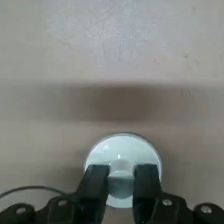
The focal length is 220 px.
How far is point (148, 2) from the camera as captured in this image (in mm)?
155

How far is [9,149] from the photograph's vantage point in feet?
0.61

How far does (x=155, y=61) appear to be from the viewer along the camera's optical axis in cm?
16.3

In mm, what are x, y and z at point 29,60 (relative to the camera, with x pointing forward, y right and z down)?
(170, -60, -38)

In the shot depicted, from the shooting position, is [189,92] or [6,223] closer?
[6,223]

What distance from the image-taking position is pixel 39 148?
0.18 m

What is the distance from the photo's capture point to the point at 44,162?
7.27 inches

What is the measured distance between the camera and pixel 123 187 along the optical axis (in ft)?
0.48

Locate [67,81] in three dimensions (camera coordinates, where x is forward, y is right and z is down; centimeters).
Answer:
(17.1, -3.3, -2.3)

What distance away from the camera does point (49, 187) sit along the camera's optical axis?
18.7 cm

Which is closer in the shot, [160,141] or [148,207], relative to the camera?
[148,207]

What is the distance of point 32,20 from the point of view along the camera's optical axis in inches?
6.47

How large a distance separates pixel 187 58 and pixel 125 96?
0.179 feet

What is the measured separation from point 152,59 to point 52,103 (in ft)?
0.27

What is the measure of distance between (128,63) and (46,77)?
6.2 cm

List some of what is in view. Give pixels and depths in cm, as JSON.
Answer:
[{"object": "single metal lid", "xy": [121, 157], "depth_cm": 15.9}]

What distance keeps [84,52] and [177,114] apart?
3.33 inches

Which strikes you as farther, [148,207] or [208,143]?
[208,143]
